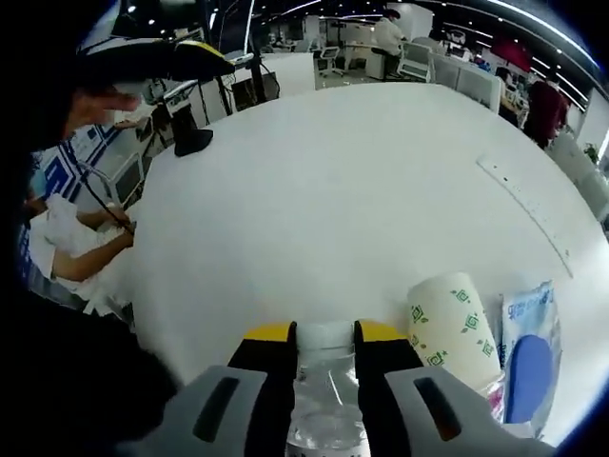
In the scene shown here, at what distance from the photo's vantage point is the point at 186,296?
0.613 feet

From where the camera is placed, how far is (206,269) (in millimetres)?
206

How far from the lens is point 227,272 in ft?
0.660

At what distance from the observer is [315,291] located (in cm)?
17.7

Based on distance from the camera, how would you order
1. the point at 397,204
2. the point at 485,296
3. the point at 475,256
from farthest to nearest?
the point at 397,204 → the point at 475,256 → the point at 485,296

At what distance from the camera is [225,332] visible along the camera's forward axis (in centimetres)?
15.9

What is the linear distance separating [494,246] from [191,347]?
1.155 ft

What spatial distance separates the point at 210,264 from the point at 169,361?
12.9cm

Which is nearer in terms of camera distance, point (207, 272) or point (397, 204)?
point (207, 272)

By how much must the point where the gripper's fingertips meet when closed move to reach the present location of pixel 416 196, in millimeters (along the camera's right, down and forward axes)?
(111, -102, 109)

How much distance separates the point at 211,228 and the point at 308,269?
15.2 centimetres

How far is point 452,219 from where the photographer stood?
207 millimetres

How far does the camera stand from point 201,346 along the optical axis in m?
0.150

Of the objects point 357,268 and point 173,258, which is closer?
point 357,268

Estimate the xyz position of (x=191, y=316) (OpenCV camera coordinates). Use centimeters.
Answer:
(-13.9, 9.0, 17.1)

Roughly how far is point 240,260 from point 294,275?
0.221 feet

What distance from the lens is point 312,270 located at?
192 millimetres

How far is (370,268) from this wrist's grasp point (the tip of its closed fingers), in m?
0.071

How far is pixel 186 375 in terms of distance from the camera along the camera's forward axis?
0.129 m

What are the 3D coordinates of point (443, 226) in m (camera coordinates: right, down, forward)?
(0.142, -0.008, 0.203)

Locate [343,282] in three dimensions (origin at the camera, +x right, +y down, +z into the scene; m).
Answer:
(0.021, 0.045, 0.180)

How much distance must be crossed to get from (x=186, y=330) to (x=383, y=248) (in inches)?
8.97

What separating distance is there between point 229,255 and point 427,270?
0.212 metres

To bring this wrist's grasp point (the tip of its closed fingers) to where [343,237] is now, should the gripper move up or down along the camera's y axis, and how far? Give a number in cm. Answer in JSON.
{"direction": "up", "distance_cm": 5.1}

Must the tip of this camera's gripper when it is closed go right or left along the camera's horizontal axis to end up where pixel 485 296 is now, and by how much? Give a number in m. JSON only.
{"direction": "right", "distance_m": 0.152}

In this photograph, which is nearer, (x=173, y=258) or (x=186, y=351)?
(x=186, y=351)

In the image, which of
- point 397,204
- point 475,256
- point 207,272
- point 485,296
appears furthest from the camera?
point 397,204
